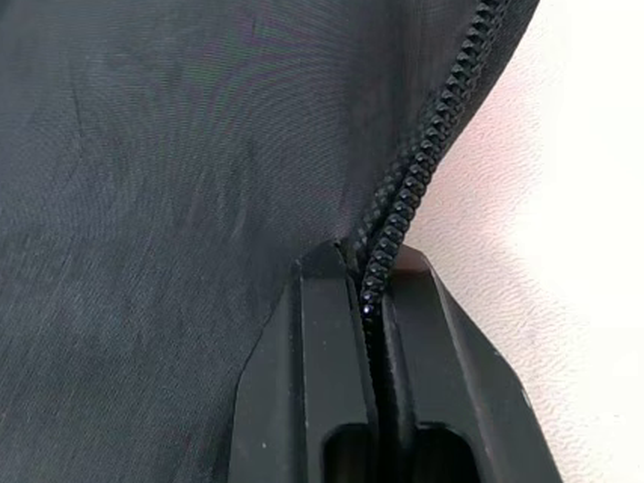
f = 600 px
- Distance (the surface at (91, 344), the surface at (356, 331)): 2.3 inches
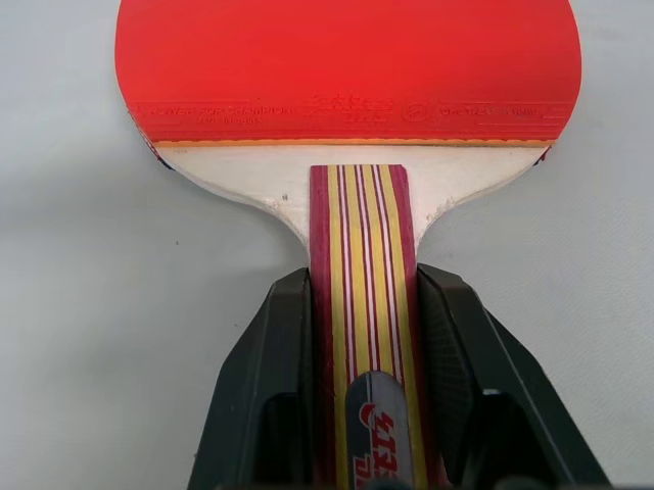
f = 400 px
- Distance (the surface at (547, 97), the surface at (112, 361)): 5.6 inches
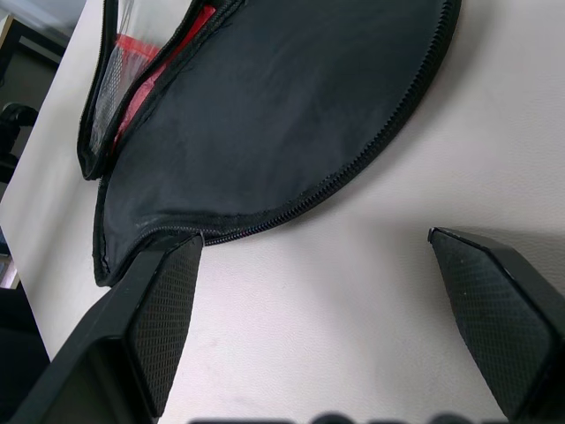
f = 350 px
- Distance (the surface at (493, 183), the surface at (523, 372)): 2.2 inches
